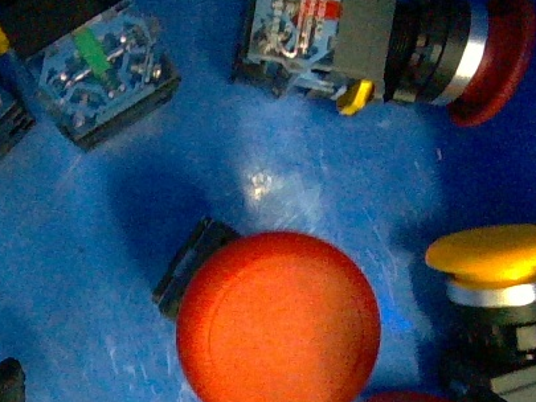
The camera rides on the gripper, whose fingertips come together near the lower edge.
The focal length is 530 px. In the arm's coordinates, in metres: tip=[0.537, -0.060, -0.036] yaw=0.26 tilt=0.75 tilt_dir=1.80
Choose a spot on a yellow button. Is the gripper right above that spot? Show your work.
Yellow button: at (500, 255)
Where the gripper would land: (237, 383)
Gap right in the picture ≈ 0.077 m
Gap up in the picture ≈ 0.036 m
Picture right, in the arm's axes = (cos(yaw), sin(yaw)) = (cos(0.26), sin(0.26)) = (0.966, 0.257)
Picture up, in the arm's axes = (-sin(yaw), cos(yaw)) = (-0.257, 0.966)
Move = gap right · picture right + gap up · picture up = 0.077 · (0.966, 0.257) + 0.036 · (-0.257, 0.966) = (0.065, 0.055) m
New position = tip + move = (0.537, -0.060) + (0.065, 0.055) = (0.602, -0.005) m
Distance to move = √(0.065² + 0.055²) = 0.085 m
Lined up (within 0.02 m)? 0.085 ≥ 0.02, so no
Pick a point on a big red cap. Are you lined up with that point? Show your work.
Big red cap: at (278, 331)
Where the gripper would land: (237, 383)
Gap right in the picture ≈ 0.005 m
Gap up in the picture ≈ 0.009 m
Picture right, in the arm's axes = (cos(yaw), sin(yaw)) = (cos(0.26), sin(0.26)) = (0.966, 0.257)
Picture up, in the arm's axes = (-sin(yaw), cos(yaw)) = (-0.257, 0.966)
Move = gap right · picture right + gap up · picture up = 0.005 · (0.966, 0.257) + 0.009 · (-0.257, 0.966) = (0.003, 0.010) m
New position = tip + move = (0.537, -0.060) + (0.003, 0.010) = (0.540, -0.050) m
Distance to move = √(0.003² + 0.010²) = 0.010 m
Lined up (within 0.02 m)? 0.010 < 0.02, so yes
